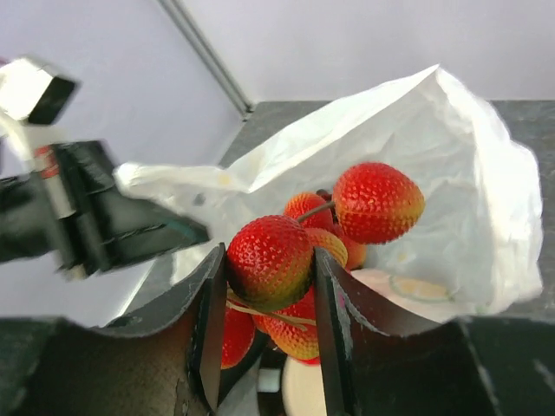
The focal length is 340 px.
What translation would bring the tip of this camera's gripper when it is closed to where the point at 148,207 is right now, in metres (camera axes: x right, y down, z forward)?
(-0.096, -0.022, 0.111)

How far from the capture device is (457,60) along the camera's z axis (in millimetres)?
506

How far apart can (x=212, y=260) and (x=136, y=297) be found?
616mm

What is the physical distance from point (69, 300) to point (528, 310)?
74.7 centimetres

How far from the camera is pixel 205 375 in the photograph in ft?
0.296

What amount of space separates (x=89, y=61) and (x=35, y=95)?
45.4cm

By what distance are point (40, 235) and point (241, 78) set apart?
0.658 m

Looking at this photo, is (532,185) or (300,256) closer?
(300,256)

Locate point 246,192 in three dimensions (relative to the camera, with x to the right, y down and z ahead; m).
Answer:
(-0.025, -0.014, 0.292)

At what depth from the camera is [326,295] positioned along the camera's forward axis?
103 mm

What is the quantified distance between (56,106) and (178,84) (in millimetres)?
537

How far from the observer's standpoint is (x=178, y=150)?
0.775m

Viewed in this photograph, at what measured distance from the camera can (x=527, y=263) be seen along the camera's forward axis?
18.2 centimetres

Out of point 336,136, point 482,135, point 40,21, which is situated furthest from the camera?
point 40,21

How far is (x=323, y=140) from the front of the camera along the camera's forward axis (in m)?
0.285

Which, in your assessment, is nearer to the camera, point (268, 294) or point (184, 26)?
point (268, 294)

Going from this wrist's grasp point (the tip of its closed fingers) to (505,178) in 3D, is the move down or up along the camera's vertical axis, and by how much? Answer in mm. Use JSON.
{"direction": "up", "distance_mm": 38}

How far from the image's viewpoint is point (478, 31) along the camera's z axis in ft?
1.501

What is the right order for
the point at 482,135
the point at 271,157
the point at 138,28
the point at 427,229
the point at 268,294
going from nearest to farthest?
1. the point at 268,294
2. the point at 482,135
3. the point at 271,157
4. the point at 427,229
5. the point at 138,28

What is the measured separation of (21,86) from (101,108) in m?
0.451

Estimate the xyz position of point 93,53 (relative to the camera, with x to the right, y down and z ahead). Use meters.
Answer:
(-0.329, -0.280, 0.603)

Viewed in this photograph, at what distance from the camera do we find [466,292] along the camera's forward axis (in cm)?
33.7

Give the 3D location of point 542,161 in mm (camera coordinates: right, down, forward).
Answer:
(351, -62, 441)

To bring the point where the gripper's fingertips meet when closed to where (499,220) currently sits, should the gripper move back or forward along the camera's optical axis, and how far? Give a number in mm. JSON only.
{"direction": "forward", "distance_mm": 38}

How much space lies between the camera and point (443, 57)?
1.686 ft

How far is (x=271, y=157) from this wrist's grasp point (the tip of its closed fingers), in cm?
18.3

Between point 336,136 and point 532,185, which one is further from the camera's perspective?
point 336,136
